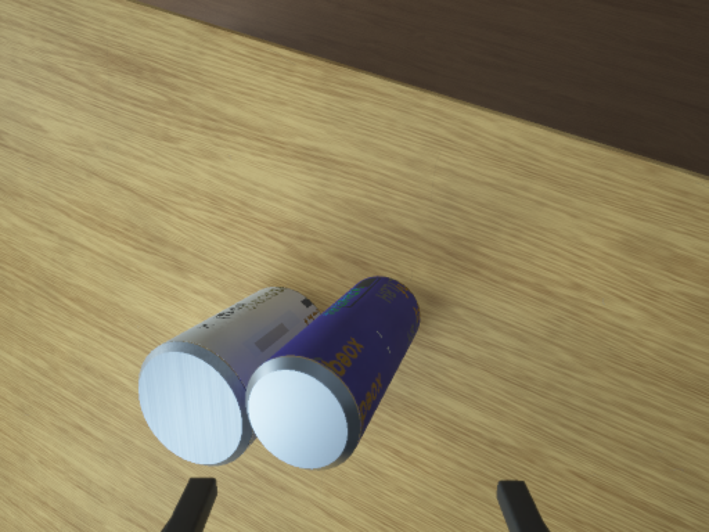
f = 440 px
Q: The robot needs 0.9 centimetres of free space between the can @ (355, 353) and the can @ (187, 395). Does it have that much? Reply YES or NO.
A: YES
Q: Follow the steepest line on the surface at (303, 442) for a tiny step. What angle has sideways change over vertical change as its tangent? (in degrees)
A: 90°
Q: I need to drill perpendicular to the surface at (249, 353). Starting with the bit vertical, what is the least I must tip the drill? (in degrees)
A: 90°
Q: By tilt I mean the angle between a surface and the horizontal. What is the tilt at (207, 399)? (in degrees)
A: 0°
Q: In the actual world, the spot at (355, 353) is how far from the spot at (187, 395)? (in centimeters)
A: 10.0 centimetres
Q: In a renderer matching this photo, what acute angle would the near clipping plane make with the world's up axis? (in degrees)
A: 66°
